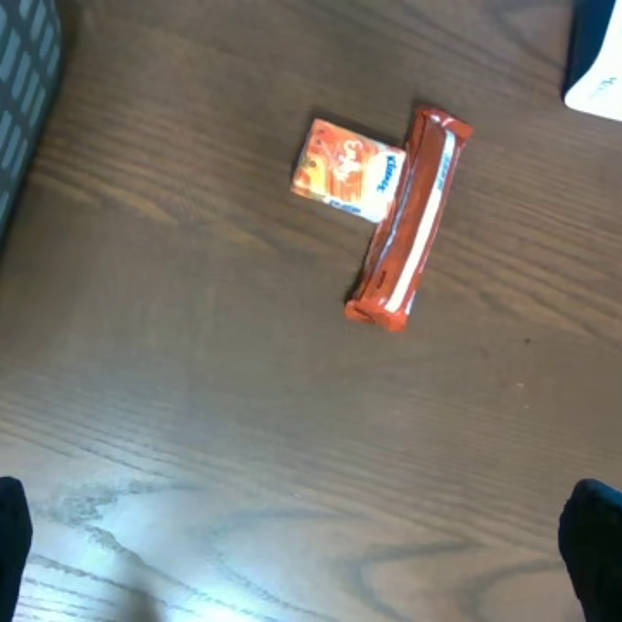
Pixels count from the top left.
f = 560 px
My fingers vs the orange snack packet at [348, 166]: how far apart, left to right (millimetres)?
41 mm right
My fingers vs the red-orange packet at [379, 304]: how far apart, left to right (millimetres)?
65 mm right
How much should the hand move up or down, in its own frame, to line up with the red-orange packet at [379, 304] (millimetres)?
108 mm down
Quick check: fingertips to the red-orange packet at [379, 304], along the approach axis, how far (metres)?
0.308 m
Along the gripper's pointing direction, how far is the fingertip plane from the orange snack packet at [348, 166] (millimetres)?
350 mm
